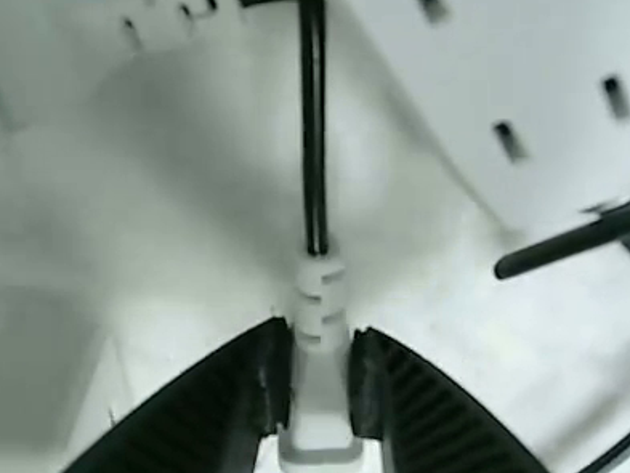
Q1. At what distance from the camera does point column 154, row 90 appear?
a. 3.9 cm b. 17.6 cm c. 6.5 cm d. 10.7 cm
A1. d. 10.7 cm

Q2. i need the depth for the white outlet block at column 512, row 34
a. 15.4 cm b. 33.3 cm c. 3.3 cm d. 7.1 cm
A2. d. 7.1 cm

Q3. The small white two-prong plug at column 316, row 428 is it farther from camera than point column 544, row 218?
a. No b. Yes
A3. b. Yes

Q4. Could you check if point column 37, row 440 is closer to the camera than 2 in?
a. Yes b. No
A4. b. No

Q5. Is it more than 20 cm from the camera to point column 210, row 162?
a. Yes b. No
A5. b. No

